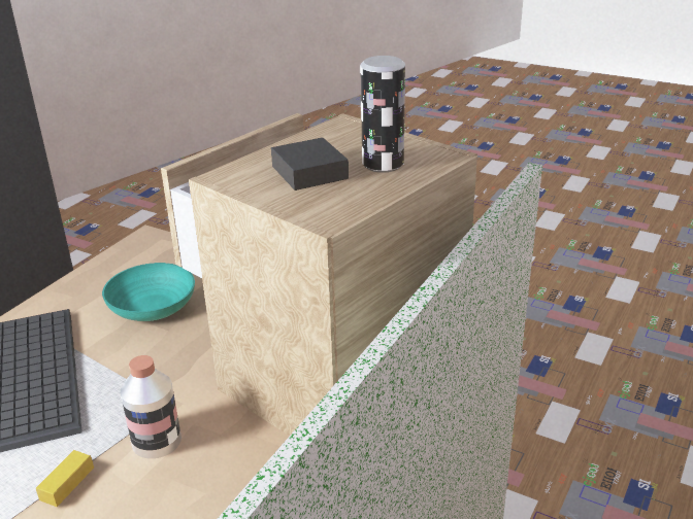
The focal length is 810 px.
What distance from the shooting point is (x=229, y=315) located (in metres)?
1.064

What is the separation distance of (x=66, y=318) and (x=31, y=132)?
1.688 ft

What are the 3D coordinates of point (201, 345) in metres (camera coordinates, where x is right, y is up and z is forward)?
(-0.227, -0.135, 1.263)

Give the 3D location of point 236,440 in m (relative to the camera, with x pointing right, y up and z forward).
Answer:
(-0.147, -0.243, 1.081)

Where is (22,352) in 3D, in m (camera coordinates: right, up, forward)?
(-0.495, -0.142, 1.231)

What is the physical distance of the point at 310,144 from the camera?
101.4 centimetres

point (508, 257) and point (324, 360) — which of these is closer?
point (324, 360)

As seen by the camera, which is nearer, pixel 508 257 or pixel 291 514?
pixel 291 514

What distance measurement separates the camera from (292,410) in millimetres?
1054

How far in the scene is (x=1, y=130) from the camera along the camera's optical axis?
1569mm

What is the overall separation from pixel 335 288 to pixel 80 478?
0.423 meters

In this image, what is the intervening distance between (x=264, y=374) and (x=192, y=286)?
0.322m

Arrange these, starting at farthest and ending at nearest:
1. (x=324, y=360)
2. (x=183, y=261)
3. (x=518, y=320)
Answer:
(x=518, y=320) > (x=183, y=261) > (x=324, y=360)

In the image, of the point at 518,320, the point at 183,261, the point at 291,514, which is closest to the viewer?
the point at 291,514

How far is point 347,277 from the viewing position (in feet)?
2.978

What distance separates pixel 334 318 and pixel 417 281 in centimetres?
15.5

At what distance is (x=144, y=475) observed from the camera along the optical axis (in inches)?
40.59

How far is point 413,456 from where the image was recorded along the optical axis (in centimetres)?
93.1

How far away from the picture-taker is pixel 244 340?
106.3cm

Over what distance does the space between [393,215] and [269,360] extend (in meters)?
0.260

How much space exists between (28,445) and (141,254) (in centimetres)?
50.4

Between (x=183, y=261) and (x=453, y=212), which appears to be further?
(x=183, y=261)

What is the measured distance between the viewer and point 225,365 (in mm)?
1126
